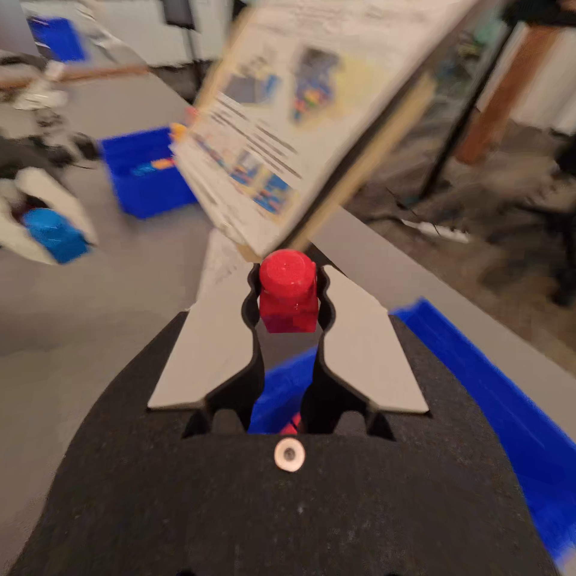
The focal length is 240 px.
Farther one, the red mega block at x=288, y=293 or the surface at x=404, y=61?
The farther one is the surface at x=404, y=61.
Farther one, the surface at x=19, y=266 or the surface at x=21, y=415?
The farther one is the surface at x=19, y=266.
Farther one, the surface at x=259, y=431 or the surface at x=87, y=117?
The farther one is the surface at x=87, y=117.
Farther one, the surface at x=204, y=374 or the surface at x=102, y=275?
The farther one is the surface at x=102, y=275.
